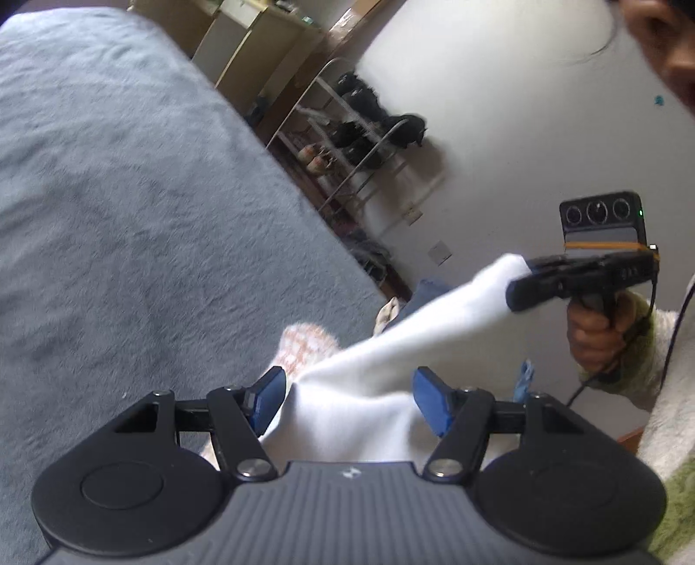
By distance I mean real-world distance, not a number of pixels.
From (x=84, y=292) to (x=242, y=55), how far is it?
133.1 centimetres

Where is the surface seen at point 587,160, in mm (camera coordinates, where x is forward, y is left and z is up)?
(940, -938, 544)

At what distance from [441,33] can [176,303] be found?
1484 millimetres

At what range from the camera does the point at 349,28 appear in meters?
1.122

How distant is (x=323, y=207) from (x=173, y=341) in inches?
48.00

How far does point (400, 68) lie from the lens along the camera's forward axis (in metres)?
1.173

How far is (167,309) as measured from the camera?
0.285m

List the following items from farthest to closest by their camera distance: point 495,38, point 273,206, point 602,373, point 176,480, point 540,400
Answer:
1. point 495,38
2. point 273,206
3. point 602,373
4. point 540,400
5. point 176,480

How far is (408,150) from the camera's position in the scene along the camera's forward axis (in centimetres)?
131.9

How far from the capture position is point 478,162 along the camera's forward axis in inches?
47.01

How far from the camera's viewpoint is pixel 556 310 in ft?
3.846

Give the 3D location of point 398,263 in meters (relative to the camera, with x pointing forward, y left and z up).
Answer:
(1.541, -0.234, 0.169)

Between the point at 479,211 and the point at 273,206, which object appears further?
the point at 479,211

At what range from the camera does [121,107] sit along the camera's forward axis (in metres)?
0.360

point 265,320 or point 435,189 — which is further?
point 435,189

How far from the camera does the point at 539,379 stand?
1287mm

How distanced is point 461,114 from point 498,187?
349mm

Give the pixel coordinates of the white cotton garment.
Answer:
(391, 347)
